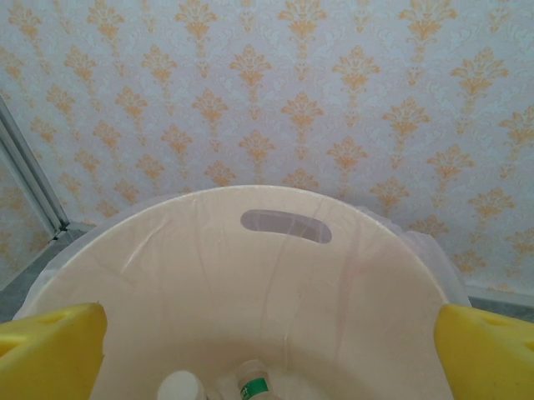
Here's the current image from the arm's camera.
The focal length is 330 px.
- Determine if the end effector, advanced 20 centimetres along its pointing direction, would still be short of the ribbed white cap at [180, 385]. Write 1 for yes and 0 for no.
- 0
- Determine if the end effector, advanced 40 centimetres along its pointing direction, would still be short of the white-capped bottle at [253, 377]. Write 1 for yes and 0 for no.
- 0
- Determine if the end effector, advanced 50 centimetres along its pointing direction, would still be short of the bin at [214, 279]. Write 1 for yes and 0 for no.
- 0
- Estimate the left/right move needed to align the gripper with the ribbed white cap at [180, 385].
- Probably 3.2 inches left.
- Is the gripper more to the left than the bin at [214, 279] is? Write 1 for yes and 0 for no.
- 0
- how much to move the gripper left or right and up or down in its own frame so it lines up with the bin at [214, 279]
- Go 2.4 inches left and 6.2 inches down.
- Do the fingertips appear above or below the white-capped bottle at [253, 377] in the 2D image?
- The fingertips appear above the white-capped bottle at [253, 377] in the 2D image.
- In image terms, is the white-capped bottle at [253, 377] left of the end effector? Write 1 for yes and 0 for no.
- 1
